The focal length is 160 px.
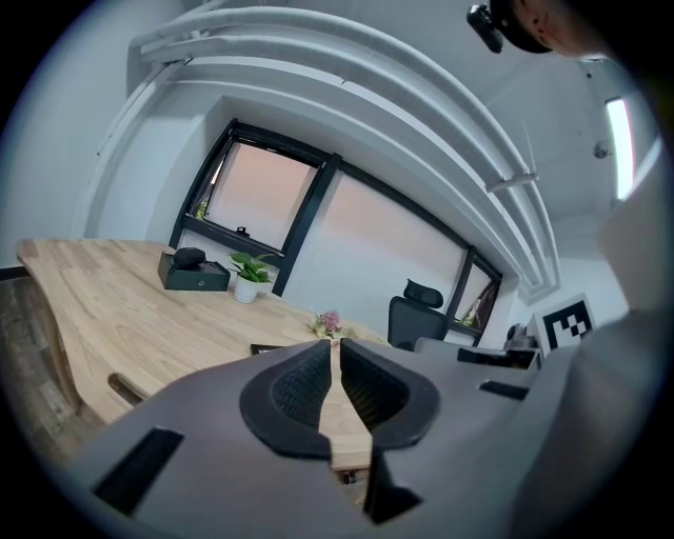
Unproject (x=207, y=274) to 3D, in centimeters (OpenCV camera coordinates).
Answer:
(-45.2, 3.0, 47.7)

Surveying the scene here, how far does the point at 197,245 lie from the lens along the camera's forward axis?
3.246 ft

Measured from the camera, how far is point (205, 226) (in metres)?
0.945

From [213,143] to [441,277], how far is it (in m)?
2.333

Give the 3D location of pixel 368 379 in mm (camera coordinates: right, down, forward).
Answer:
(19, 65, 78)

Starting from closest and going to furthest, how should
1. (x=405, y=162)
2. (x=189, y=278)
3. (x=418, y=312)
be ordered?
(x=189, y=278) < (x=405, y=162) < (x=418, y=312)

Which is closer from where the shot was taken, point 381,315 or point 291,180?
point 291,180

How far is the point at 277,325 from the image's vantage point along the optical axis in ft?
1.675

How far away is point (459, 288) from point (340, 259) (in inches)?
52.70

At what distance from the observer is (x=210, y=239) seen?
100.4 cm

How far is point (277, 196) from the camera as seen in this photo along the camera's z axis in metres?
1.129

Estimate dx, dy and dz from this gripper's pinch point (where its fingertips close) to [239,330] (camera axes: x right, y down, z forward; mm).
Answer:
(-275, 127, 278)

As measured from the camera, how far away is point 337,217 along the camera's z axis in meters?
1.184

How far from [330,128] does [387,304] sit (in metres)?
1.390

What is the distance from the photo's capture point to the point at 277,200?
1.134 metres

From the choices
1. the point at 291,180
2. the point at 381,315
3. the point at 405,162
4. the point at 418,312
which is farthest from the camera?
the point at 381,315

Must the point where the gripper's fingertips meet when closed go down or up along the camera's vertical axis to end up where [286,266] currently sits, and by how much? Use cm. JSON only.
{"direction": "up", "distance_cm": 4.6}

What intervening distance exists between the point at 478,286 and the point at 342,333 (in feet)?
7.440

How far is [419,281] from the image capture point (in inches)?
54.40

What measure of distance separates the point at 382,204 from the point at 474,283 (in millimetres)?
1694

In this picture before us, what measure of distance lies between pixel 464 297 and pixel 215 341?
7.971 feet

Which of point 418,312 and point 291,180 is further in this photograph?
point 291,180

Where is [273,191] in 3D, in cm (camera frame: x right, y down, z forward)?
(-47.6, -58.0, 111.8)

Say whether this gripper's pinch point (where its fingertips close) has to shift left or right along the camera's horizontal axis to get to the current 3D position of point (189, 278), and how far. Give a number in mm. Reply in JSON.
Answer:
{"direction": "left", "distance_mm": 487}

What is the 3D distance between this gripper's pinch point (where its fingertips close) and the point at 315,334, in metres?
0.506

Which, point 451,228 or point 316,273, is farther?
point 451,228

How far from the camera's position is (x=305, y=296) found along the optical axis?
3.886 ft
